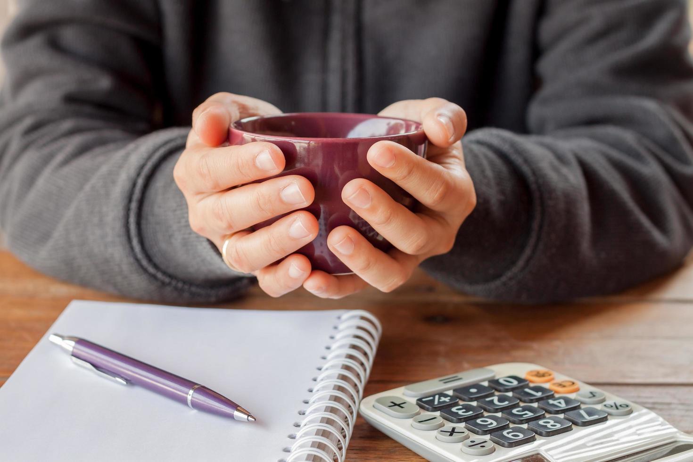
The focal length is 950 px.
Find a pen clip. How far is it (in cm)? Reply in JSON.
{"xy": [100, 371], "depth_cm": 55.5}
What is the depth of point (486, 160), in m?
0.73
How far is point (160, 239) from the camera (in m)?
0.70
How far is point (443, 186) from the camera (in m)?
0.56
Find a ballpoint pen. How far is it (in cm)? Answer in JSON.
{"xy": [148, 378], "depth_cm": 54.0}
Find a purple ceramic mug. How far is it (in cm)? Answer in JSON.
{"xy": [333, 166], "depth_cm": 52.8}
